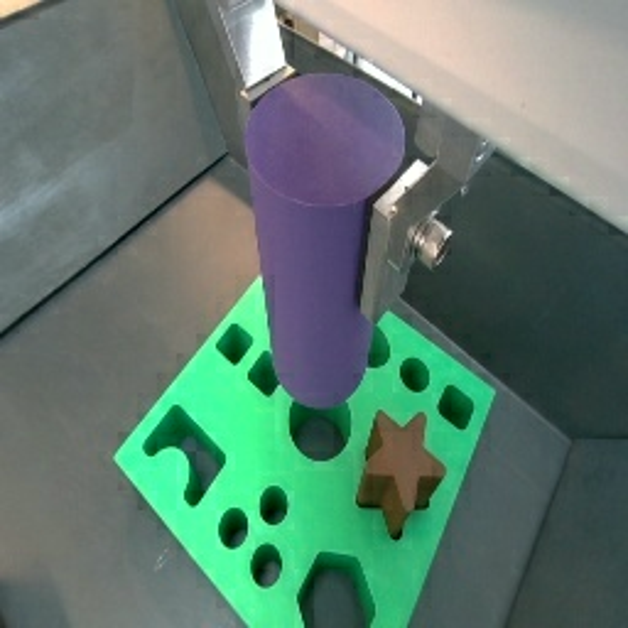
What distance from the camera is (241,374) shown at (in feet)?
1.107

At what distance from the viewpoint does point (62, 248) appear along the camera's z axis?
43.8 cm

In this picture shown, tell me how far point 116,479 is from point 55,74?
0.356 meters

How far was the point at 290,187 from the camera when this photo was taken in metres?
0.111

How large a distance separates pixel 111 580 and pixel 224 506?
0.369 ft

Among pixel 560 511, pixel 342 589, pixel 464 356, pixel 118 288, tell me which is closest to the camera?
pixel 342 589

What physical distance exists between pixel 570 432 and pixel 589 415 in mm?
24

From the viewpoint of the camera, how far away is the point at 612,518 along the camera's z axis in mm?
297

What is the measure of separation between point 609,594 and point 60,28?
2.183 ft

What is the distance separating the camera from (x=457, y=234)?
36.8 centimetres

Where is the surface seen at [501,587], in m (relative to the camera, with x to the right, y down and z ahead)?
(0.159, 0.168, 0.309)

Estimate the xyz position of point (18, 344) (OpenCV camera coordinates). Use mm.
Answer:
(-309, 25, 405)

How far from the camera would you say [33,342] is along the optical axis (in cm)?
40.7

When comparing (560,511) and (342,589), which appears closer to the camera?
(342,589)

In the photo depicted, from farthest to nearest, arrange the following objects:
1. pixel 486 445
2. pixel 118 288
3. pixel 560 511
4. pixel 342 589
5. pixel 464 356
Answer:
pixel 118 288
pixel 464 356
pixel 486 445
pixel 560 511
pixel 342 589

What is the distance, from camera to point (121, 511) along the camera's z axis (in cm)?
33.2

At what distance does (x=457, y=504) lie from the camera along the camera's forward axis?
0.339 m

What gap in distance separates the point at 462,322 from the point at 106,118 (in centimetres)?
45.5

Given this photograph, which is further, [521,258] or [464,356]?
[464,356]

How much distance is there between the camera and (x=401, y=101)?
31.0cm

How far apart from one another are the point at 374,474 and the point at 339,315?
137 millimetres

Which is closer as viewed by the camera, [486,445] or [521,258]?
[521,258]

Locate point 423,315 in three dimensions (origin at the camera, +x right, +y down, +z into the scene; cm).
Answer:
(13.0, 0.1, 42.8)
